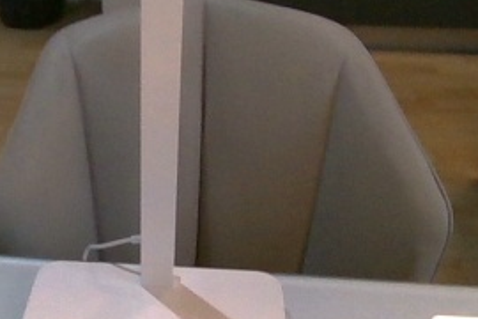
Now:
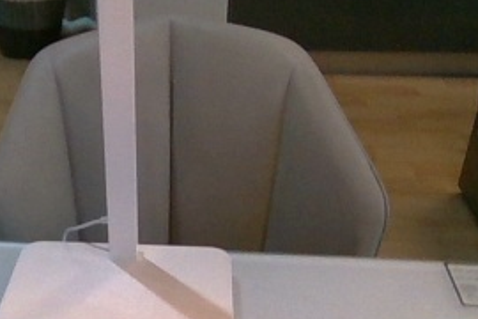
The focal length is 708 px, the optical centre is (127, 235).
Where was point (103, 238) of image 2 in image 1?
[134, 259]
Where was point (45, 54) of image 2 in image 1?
[61, 36]
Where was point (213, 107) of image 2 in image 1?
[253, 101]
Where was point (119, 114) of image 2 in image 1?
[161, 121]
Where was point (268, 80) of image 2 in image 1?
[317, 72]
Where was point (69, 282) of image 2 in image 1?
[95, 313]
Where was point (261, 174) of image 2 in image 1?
[305, 178]
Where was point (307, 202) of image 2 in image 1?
[358, 212]
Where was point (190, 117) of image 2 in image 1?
[226, 112]
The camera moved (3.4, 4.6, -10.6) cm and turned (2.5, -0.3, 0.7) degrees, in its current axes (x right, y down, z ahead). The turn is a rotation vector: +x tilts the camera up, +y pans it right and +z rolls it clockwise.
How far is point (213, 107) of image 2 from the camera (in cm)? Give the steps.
In image 1: (253, 101)
Lens distortion: small
Corrected for the turn = (253, 101) rotated by (-2.5, 0.3, -0.7) degrees = (254, 131)
Parallax in x = 254 - 213 = 41 px
Pixels from centre = 254 - 127 = 127 px
Depth = (focal length * move right - pixels from centre * move ahead) / parallax = (708 * 3.4 - 127 * (-10.6)) / 41 = (2407.2 - (-1346.2)) / 41 = 3753.4 / 41 = 91.5 cm
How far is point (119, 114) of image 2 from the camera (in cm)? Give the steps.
In image 1: (161, 121)
Lens distortion: small
Corrected for the turn = (161, 121) rotated by (-2.5, 0.3, -0.7) degrees = (163, 152)
Parallax in x = 163 - 119 = 44 px
Pixels from centre = 163 - 127 = 36 px
Depth = (focal length * move right - pixels from centre * move ahead) / parallax = (708 * 3.4 - 36 * (-10.6)) / 44 = (2407.2 - (-381.6)) / 44 = 2788.8 / 44 = 63.4 cm
